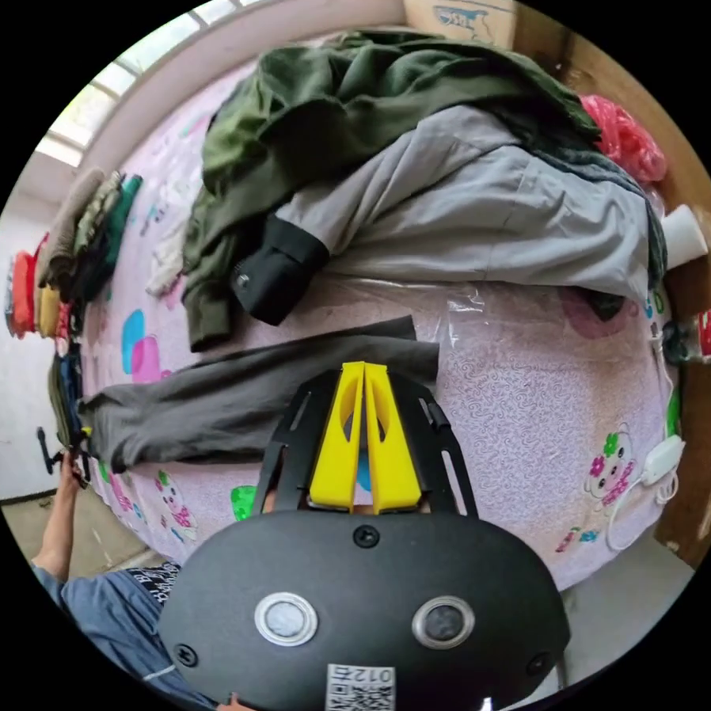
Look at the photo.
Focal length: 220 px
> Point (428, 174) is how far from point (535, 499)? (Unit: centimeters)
38.3cm
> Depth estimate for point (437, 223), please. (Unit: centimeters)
17.7cm
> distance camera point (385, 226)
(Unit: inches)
7.7in
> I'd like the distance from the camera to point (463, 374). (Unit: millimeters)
219mm
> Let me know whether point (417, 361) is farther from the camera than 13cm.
yep
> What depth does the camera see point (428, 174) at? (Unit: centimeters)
16.6cm
